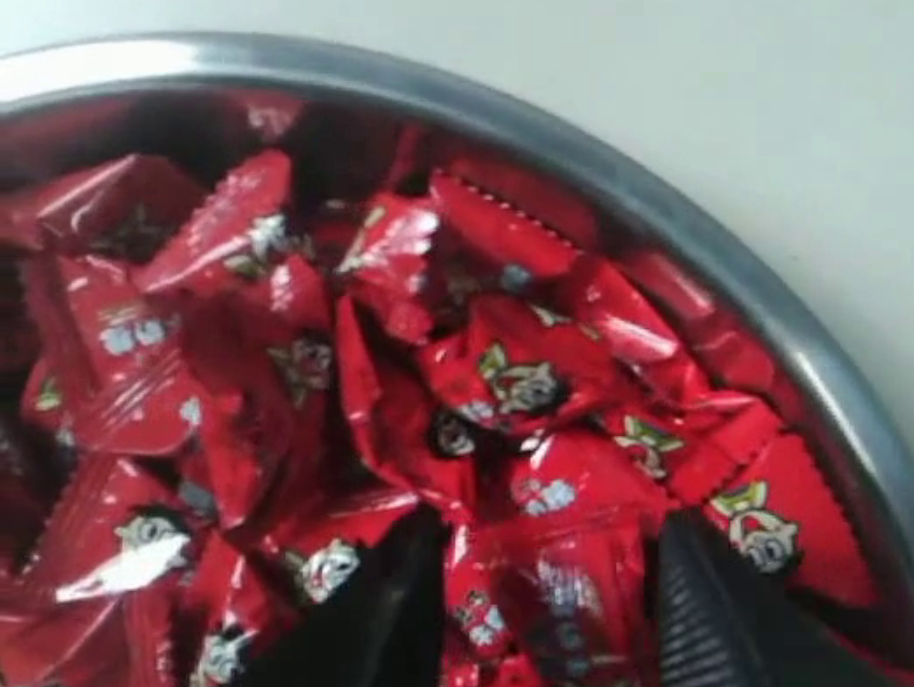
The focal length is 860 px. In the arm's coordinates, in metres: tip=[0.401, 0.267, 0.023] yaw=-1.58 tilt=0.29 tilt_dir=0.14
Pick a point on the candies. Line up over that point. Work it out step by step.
Candies: pixel (510, 382)
Going straight down, the gripper lands at: (557, 532)
Offset right in the picture: about -0.008 m
Offset up in the picture: about 0.025 m
Picture right, in the arm's axes = (cos(yaw), sin(yaw)) = (cos(-1.58), sin(-1.58)) = (-0.009, -1.000)
Picture up, in the arm's axes = (-sin(yaw), cos(yaw)) = (1.000, -0.009)
Move = offset right * picture right + offset up * picture up = -0.008 * (-0.009, -1.000) + 0.025 * (1.000, -0.009) = (0.025, 0.008) m
Target = tip + move = (0.401, 0.267) + (0.025, 0.008) = (0.426, 0.275) m
Length of the move = sqrt(0.025^2 + 0.008^2) = 0.026 m
Lined up before moving (within 0.02 m)? 0.026 >= 0.02, so no
